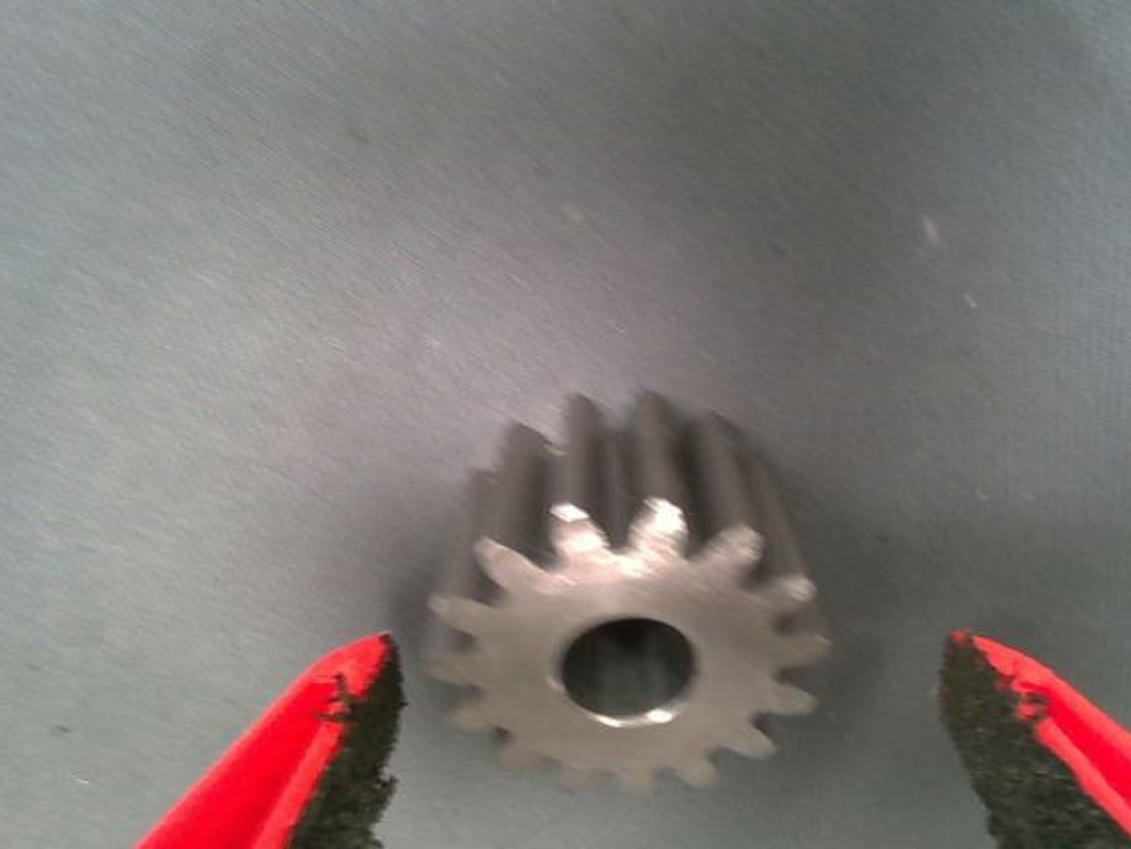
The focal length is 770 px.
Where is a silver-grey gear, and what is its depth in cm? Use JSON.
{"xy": [620, 600], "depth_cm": 7.5}
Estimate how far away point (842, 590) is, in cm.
10.6
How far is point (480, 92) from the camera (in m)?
0.07
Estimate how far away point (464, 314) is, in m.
0.09
